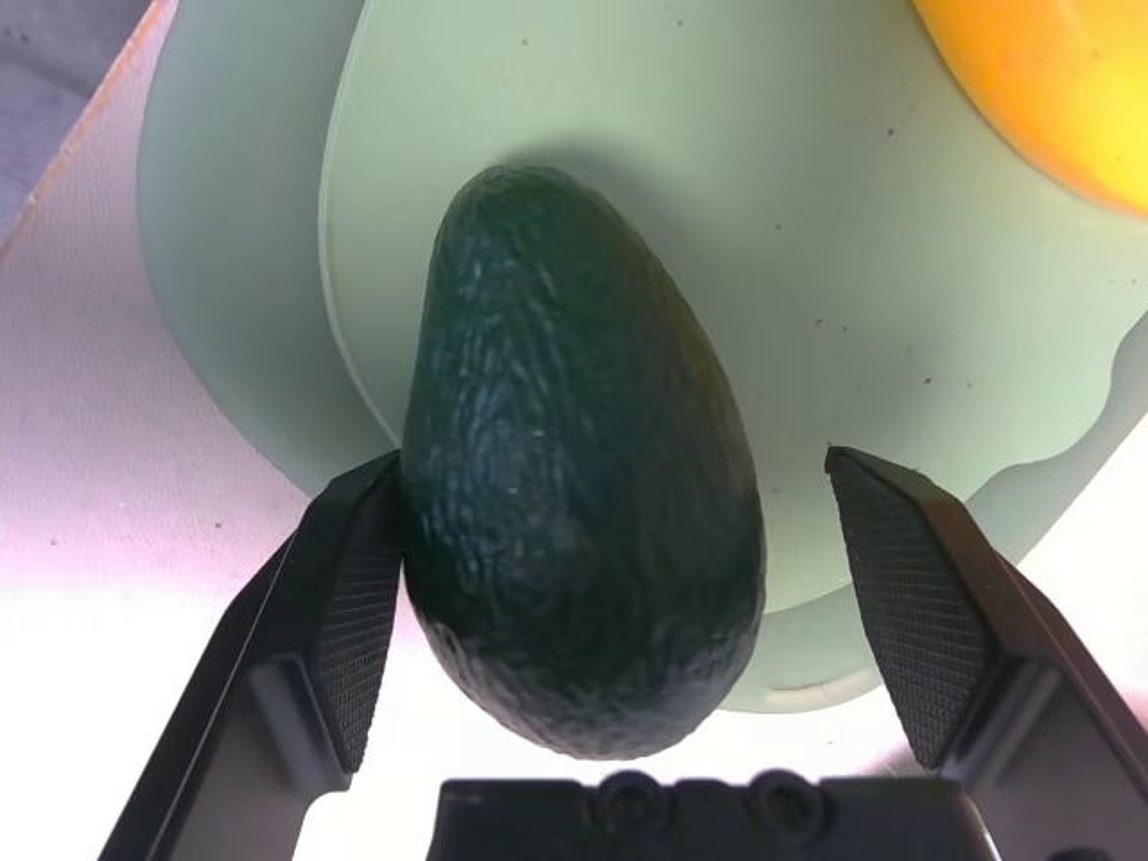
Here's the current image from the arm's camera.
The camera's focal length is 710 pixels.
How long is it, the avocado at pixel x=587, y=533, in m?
0.091

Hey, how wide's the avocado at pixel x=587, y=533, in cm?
5.5

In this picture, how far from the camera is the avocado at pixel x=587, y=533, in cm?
9.6

